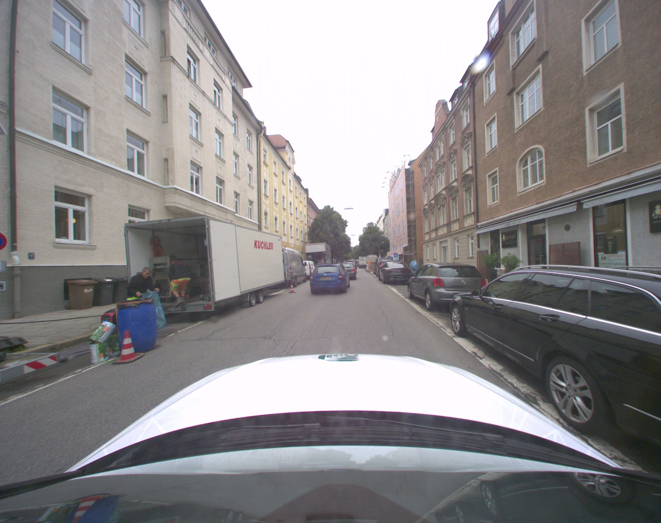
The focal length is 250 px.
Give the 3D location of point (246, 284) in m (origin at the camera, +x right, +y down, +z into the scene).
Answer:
(-3.09, 0.83, 8.66)

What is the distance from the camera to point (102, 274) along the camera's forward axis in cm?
1036

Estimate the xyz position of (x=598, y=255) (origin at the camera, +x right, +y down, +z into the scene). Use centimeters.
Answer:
(964, -17, 906)

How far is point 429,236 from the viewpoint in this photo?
98.6 ft

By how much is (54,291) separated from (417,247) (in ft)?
115

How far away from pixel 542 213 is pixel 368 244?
49820 mm

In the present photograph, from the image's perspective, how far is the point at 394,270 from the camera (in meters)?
15.9

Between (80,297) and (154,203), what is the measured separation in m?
6.08

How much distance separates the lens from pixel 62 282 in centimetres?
889

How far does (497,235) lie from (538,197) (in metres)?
4.51

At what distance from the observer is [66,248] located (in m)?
9.12

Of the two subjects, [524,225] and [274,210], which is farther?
[274,210]

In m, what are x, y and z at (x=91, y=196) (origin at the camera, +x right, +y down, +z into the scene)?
(-9.98, -2.56, 10.11)

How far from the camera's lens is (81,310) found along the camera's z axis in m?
9.01

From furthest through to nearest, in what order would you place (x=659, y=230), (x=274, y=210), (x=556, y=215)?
(x=274, y=210) → (x=556, y=215) → (x=659, y=230)

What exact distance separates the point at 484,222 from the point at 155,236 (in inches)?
716

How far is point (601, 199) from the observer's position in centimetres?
849

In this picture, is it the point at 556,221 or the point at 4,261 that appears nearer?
the point at 4,261

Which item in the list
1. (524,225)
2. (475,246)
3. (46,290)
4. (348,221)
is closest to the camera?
(46,290)

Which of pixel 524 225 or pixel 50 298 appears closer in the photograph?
pixel 50 298

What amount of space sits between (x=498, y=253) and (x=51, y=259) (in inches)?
849

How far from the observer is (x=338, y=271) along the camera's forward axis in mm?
11262

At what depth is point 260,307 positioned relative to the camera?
345 inches
